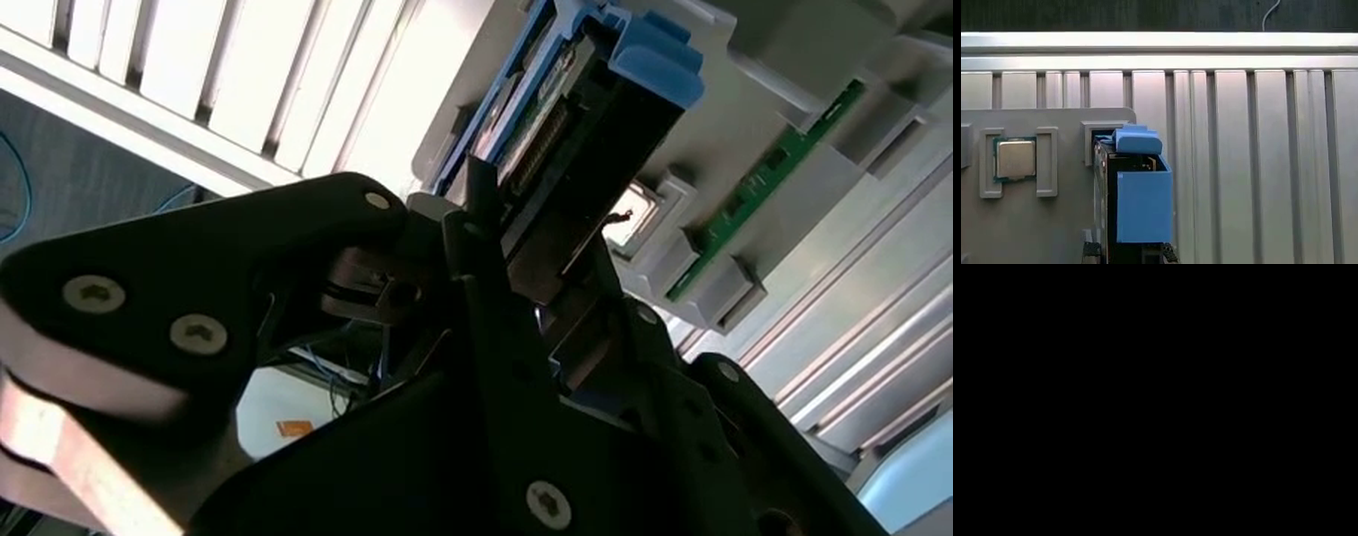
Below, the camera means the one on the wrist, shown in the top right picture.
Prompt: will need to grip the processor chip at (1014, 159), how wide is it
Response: 1.2 in

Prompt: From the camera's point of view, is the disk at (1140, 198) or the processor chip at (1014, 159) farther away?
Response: the processor chip

